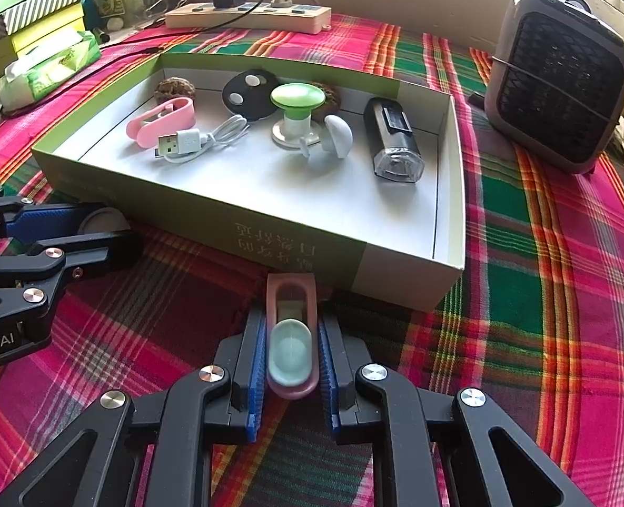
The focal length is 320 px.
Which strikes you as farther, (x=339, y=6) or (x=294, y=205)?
(x=339, y=6)

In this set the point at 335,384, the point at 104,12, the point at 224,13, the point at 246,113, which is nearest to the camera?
the point at 335,384

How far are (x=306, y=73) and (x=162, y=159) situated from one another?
116 mm

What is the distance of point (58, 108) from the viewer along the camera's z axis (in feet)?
0.773

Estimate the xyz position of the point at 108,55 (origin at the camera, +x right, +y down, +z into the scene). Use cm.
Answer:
(-27.7, -27.0, 31.8)

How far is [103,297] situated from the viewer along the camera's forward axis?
129 millimetres

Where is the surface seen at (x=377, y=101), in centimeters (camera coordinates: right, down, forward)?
(4.5, -9.9, 19.6)

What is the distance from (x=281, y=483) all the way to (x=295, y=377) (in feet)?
0.139

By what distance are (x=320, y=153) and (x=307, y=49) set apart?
0.190m

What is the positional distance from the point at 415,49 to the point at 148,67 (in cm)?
32.1

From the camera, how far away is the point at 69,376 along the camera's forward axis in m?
0.105

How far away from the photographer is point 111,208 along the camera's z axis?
13.7 centimetres

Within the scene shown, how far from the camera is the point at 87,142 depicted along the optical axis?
0.181 meters

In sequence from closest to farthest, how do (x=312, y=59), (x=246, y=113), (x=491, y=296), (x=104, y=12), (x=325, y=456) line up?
(x=325, y=456) → (x=491, y=296) → (x=246, y=113) → (x=312, y=59) → (x=104, y=12)

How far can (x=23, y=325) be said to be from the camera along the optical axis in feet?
0.215

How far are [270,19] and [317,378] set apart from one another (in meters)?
0.426

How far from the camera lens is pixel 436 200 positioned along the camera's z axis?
0.172m

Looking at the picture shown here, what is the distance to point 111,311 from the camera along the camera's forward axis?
0.414ft

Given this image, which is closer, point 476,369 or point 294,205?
point 476,369

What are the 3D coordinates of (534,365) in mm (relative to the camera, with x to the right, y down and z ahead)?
(106, 55, 121)

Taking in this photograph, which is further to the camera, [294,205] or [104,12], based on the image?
[104,12]

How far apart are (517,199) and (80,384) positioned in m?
0.265

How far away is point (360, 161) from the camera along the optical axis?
0.619 ft
